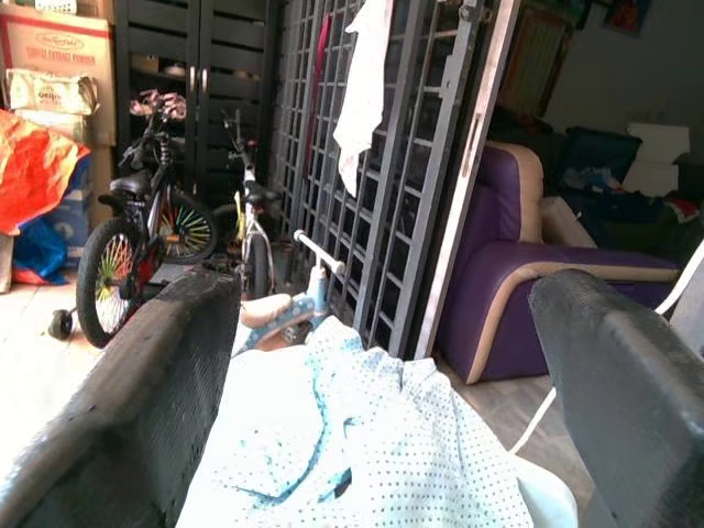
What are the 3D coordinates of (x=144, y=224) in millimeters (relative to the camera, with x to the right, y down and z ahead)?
(-730, -117, 1566)

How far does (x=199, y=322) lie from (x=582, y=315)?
0.067 metres

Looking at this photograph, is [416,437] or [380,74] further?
[380,74]

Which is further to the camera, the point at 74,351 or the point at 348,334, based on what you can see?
the point at 74,351

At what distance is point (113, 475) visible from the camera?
0.193 feet

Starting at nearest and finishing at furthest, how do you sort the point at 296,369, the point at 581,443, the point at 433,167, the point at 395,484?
the point at 581,443
the point at 395,484
the point at 296,369
the point at 433,167

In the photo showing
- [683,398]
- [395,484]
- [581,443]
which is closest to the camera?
[683,398]

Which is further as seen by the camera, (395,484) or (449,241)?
(449,241)

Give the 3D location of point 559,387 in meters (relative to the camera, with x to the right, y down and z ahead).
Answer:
(0.044, 0.027, 0.094)

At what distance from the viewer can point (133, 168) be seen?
5.444 feet

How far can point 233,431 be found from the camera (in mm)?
337

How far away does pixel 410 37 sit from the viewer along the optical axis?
43.13 inches

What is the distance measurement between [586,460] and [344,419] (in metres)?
0.282

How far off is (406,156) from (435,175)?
123 millimetres

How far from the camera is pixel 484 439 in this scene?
38.4 cm

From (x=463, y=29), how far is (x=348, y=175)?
53.2cm

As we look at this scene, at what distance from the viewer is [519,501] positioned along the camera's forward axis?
34.9cm

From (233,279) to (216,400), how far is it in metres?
0.026

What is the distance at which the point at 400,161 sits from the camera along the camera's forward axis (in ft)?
4.009

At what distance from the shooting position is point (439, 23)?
109.2 cm

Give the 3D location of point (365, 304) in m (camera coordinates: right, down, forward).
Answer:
(0.040, 0.140, 1.368)

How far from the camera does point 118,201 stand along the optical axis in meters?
1.489
